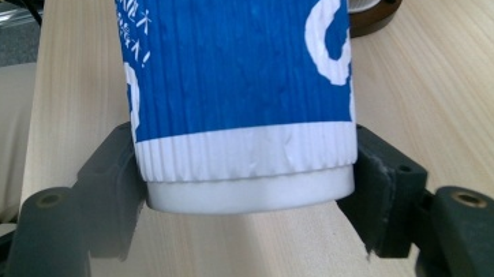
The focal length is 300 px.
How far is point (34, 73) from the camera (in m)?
0.361
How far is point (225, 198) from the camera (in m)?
0.064
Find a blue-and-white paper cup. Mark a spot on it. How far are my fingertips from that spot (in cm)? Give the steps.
Where the fingertips would meet: pixel (233, 138), depth ≈ 11.2 cm
Blue-and-white paper cup: pixel (232, 22), depth ≈ 6.0 cm
Ahead = object depth − fingertip depth = 6.0 − 11.2 = -5.2 cm
Right of the fingertips ≈ -0.4 cm
Down from the fingertips ≈ -2.7 cm
Straight-line distance = √(ahead² + right² + down²) = √((-5.2)² + (-0.4)² + (-2.7)²) = 5.9 cm
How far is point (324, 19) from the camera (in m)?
0.064
